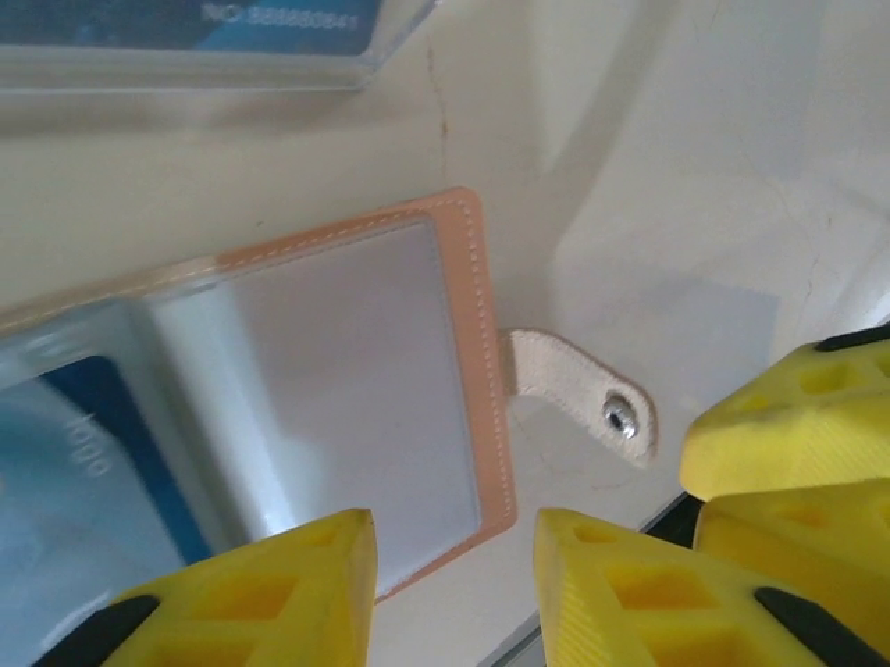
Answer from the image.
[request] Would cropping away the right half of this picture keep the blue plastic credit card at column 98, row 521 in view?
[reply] Yes
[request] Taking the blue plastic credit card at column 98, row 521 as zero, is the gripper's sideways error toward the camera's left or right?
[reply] Right
